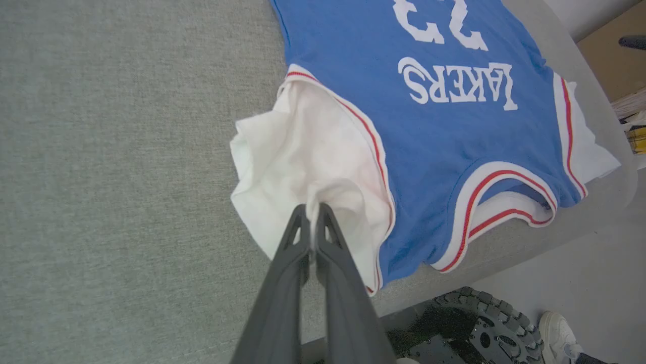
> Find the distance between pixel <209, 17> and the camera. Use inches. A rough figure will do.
7 inches.
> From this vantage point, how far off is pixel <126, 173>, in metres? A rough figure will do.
0.13 metres.
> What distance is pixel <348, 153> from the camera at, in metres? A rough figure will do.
0.16 metres.
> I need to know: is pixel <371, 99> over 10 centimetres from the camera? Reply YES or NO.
YES.
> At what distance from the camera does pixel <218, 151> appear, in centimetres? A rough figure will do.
15 centimetres.
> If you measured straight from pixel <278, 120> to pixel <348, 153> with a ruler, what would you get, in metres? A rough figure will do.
0.05 metres.
